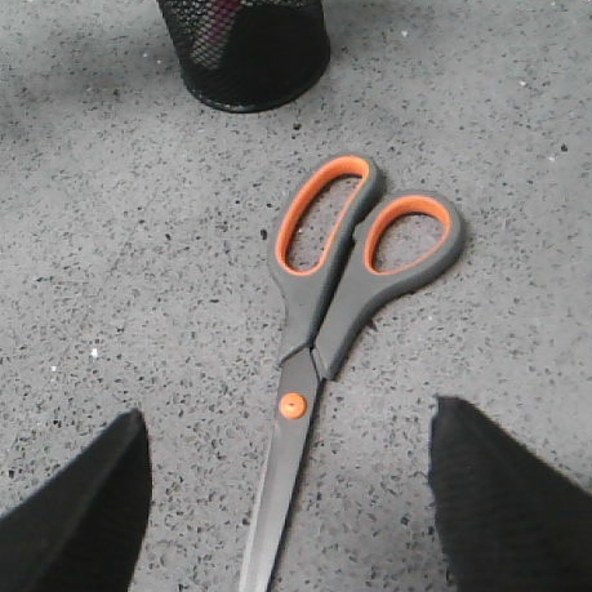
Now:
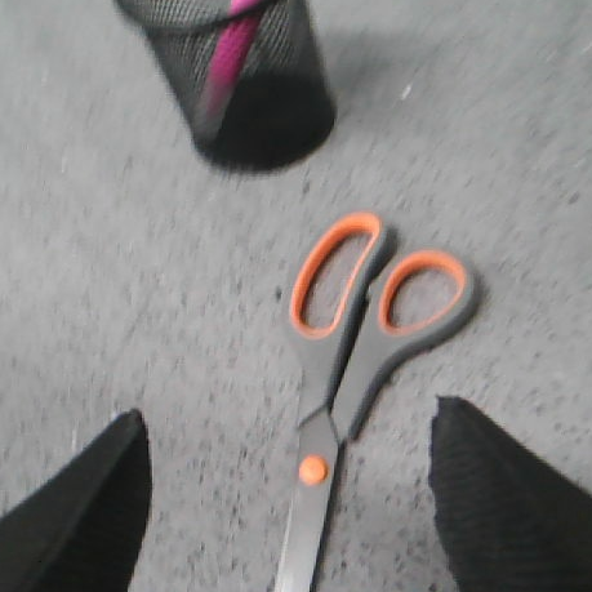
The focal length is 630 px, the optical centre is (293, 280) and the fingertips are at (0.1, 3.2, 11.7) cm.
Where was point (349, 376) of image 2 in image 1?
[332, 317]
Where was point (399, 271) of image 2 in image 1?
[386, 214]
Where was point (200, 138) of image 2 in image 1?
[191, 72]
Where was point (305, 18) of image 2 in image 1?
out of view
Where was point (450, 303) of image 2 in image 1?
[435, 247]
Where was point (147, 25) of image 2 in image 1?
out of view
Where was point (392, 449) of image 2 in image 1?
[371, 387]
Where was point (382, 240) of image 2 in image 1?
[371, 182]
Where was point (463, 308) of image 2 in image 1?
[447, 253]
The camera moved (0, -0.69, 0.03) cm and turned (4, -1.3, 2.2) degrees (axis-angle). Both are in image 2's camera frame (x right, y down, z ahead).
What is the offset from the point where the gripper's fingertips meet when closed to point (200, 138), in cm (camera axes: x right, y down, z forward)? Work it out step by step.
Same point in image 1: (191, 72)
Lens distortion: small, but the parallax is too slight for a reliable depth
Estimated depth ≈ 33.8 cm
Right of the camera = (x - centre x) · depth / focal length = (200 - 293) · 33.8 / 630 = -5.0 cm
Down from the camera = (y - centre y) · depth / focal length = (138 - 280) · 33.8 / 630 = -7.6 cm
From the fingertips = (right, down, depth) - fingertips = (-5.0, -7.6, 33.8) - (0.1, 3.2, 11.7) = (-5.1, -10.8, 22.1) cm
Is that point where the fingertips would close? no
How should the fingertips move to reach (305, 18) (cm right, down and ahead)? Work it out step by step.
Same point in image 1: out of view, so can't triangulate
Estimated depth ≈ 29.1 cm
Right of the camera = (x - centre x) · depth / focal length = (305 - 293) · 29.1 / 630 = 0.6 cm
Down from the camera = (y - centre y) · depth / focal length = (18 - 280) · 29.1 / 630 = -12.1 cm
From the fingertips = (right, down, depth) - fingertips = (0.6, -12.1, 29.1) - (0.1, 3.2, 11.7) = (0.5, -15.3, 17.4) cm
Is that point where the fingertips would close? no
